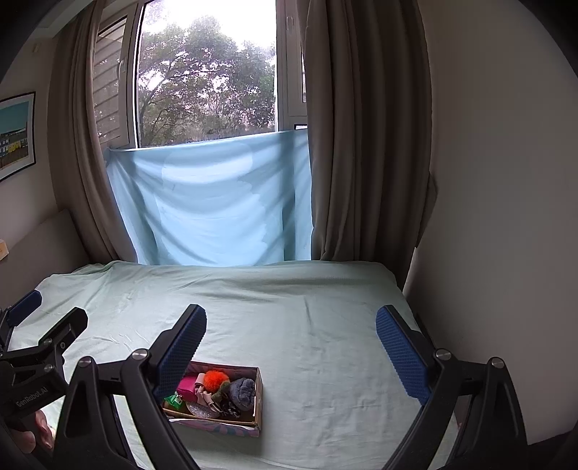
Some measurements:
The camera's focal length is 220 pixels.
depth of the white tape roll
No white tape roll in view, so I can't say.

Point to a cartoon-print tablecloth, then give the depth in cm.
I don't see any cartoon-print tablecloth in this image.

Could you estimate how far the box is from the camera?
44.0 centimeters.

